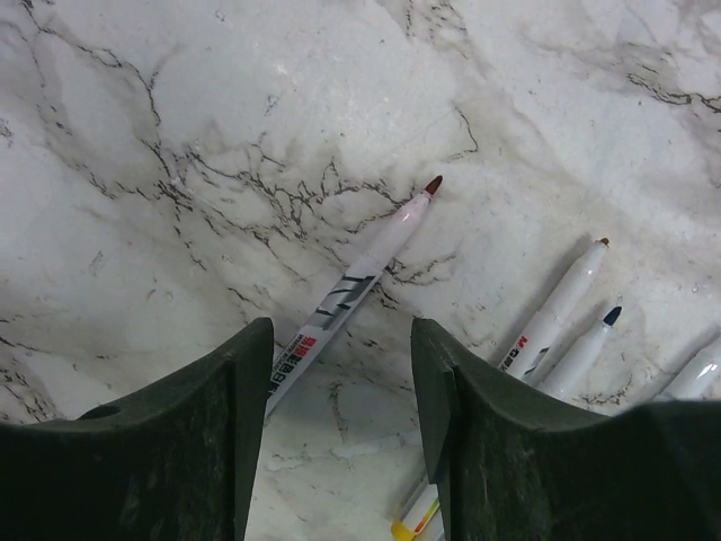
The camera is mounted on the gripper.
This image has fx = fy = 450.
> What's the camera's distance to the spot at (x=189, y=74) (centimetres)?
14.5 cm
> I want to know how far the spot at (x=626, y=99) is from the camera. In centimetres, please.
13.7 cm
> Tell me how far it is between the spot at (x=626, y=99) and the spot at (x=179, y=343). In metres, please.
0.173 m
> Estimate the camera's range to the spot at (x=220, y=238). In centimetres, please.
15.5 cm
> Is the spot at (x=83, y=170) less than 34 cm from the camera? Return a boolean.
True
